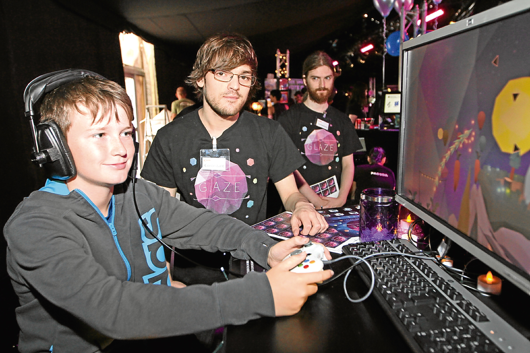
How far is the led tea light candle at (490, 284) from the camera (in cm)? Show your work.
Endpoints: (477, 283), (501, 283)
Physical size: about 5.8 cm
Size in the image = 501 - 477 = 24 px
Focal length: about 320 px
Depth = focal length * physical size / size in the image = 320 * 5.8 / 24 = 77.3 cm
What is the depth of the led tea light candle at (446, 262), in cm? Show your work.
Endpoints: (441, 259), (452, 265)
Physical size: about 3.7 cm
Size in the image = sqrt((452 - 441)^2 + (265 - 259)^2) = 13 px
Depth = focal length * physical size / size in the image = 320 * 3.7 / 13 = 91.1 cm
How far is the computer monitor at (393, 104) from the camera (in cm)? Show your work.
Endpoints: (392, 93), (392, 113)
Physical size: about 30.1 cm
Size in the image = 113 - 93 = 20 px
Depth = focal length * physical size / size in the image = 320 * 30.1 / 20 = 481.6 cm
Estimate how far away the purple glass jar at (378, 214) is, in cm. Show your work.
Endpoints: (378, 187), (378, 240)
Physical size: about 18.7 cm
Size in the image = 240 - 187 = 53 px
Depth = focal length * physical size / size in the image = 320 * 18.7 / 53 = 112.9 cm
